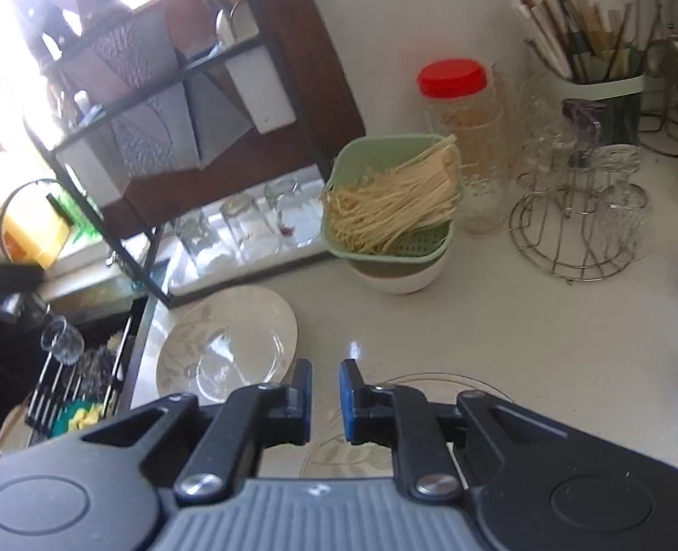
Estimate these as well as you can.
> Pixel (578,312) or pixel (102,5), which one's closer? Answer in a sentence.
Of pixel (102,5) and pixel (578,312), the lower depth value goes to pixel (102,5).
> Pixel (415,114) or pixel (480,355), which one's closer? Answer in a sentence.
Of pixel (480,355) and pixel (415,114), the lower depth value goes to pixel (480,355).
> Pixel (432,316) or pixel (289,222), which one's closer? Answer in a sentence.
Of pixel (289,222) and pixel (432,316), the lower depth value goes to pixel (432,316).
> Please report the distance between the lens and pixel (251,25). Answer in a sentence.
In camera coordinates, pixel (251,25) has a depth of 32.0 centimeters.
